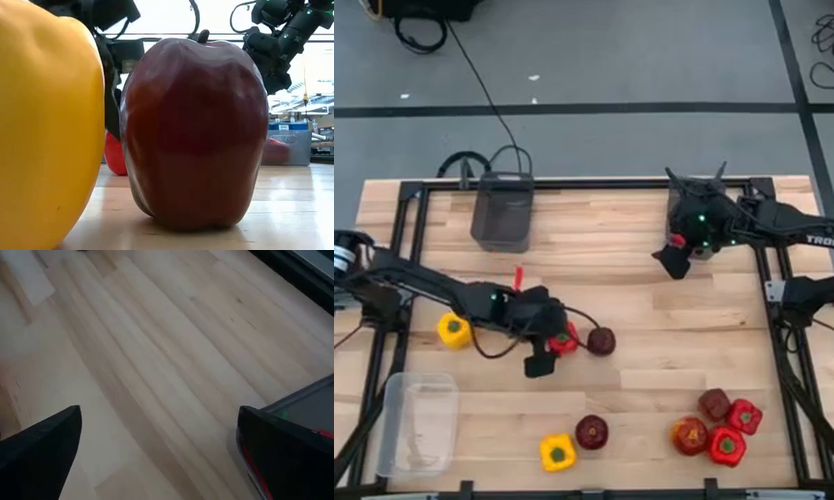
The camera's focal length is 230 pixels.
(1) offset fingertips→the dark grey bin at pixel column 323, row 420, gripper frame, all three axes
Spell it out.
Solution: Right: seven inches, down: three inches, forward: four inches.
